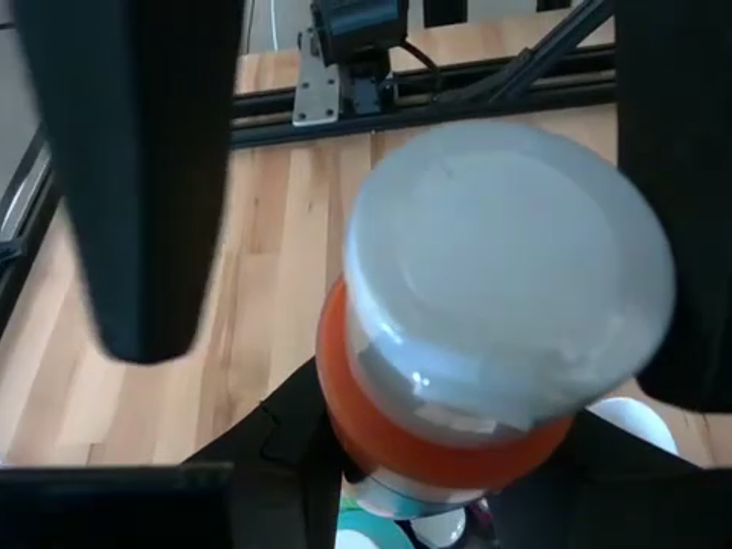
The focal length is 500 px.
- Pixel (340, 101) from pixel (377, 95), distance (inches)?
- approx 1.6in
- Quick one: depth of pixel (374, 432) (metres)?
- 0.065m from the camera.
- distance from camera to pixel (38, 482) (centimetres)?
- It's about 3.5cm away.
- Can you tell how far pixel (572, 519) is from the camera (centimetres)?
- Estimated at 6.0cm.
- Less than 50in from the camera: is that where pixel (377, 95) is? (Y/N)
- Y
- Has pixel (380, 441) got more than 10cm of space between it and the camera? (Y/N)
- N
